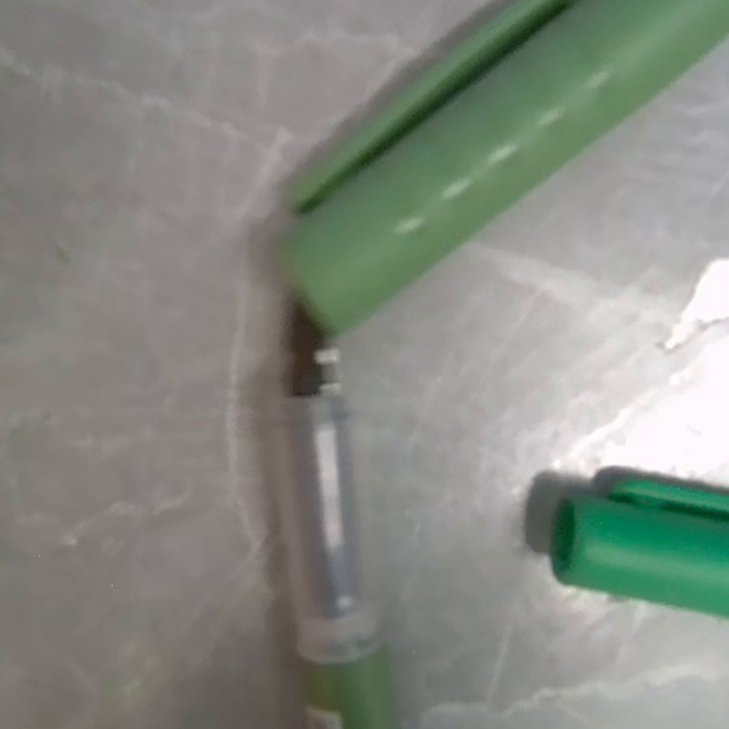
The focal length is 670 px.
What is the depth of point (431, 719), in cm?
9.4
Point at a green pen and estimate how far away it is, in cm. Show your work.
Location: (340, 637)
Endpoints: (304, 675), (389, 664)
Size in the image = sqrt((389 - 304)^2 + (675 - 664)^2) = 86 px
Actual size: about 1.1 cm
Distance from the camera = focal length * actual size / size in the image = 670 * 1.1 / 86 = 8.6 cm
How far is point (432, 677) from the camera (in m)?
0.09
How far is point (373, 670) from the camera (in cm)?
8.8
